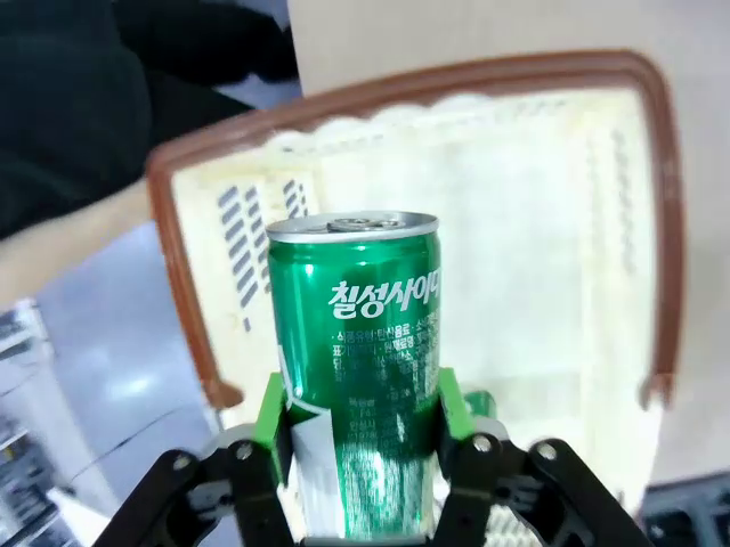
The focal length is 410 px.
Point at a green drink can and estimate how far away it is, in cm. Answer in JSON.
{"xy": [356, 276], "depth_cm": 10.0}
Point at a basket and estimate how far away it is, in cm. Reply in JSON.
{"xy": [541, 158], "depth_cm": 31.6}
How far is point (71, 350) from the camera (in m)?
2.063
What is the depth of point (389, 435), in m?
0.112
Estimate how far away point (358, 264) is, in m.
0.099
